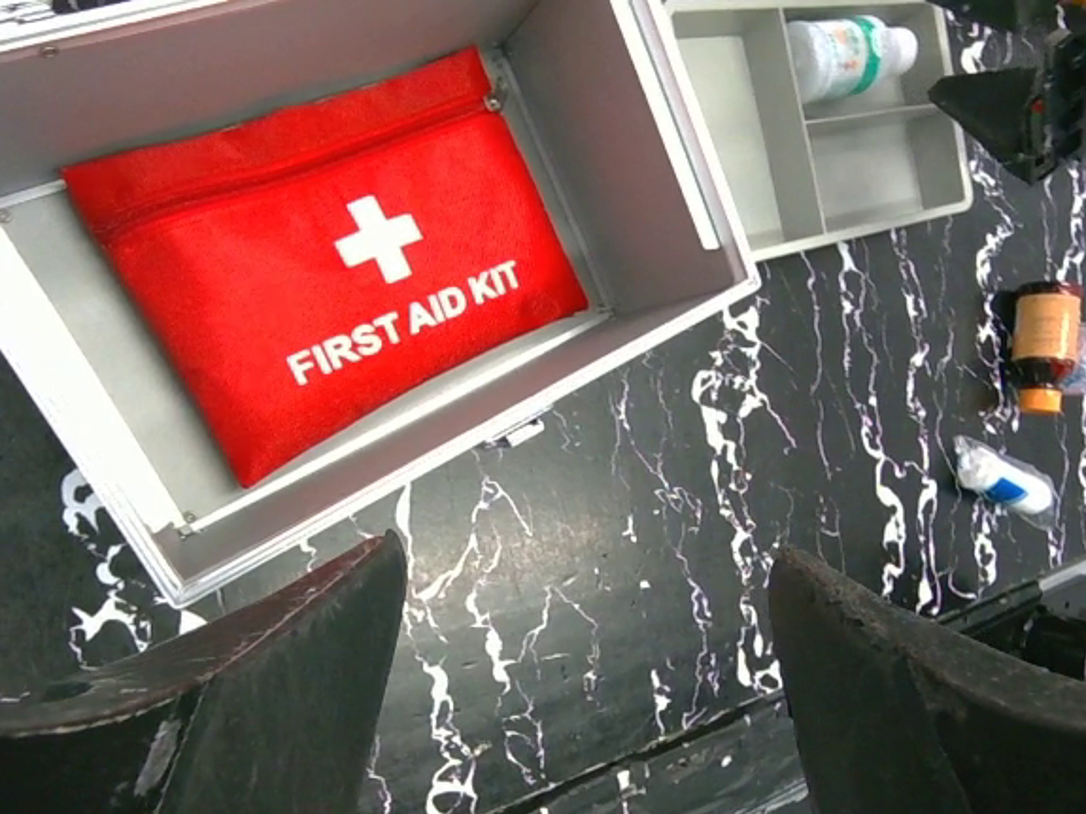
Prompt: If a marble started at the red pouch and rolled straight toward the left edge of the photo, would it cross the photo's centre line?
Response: no

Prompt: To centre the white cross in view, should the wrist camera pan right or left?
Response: left

